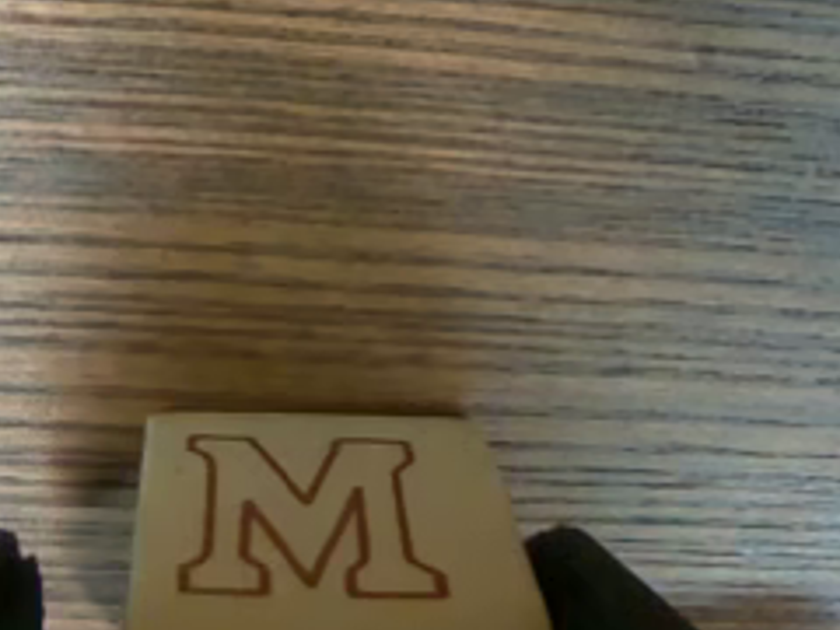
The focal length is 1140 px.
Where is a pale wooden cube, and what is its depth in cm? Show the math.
Position in the image: (337, 624)
Edge pixels: (127, 614), (544, 614)
Size in pixels = 544 - 127 = 417 px
Physical size ~ 3.0 cm
Distance = focal length * physical size / size in pixels = 1140 * 3.0 / 417 = 8.2 cm
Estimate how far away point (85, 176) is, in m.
0.097
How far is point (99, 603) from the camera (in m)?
0.113
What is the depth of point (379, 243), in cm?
10.0
